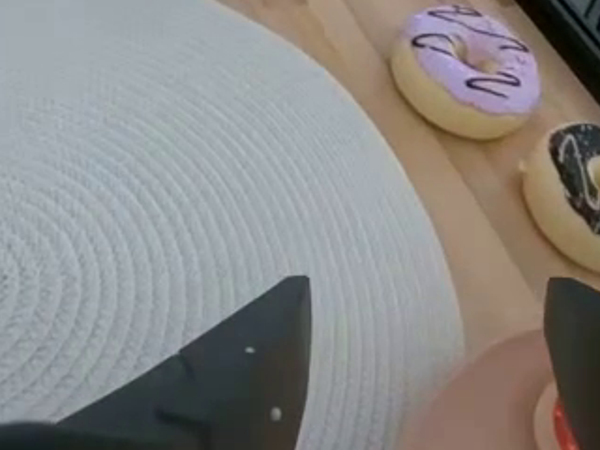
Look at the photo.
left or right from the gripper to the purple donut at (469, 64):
right
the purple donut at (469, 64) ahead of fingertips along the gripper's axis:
23 cm
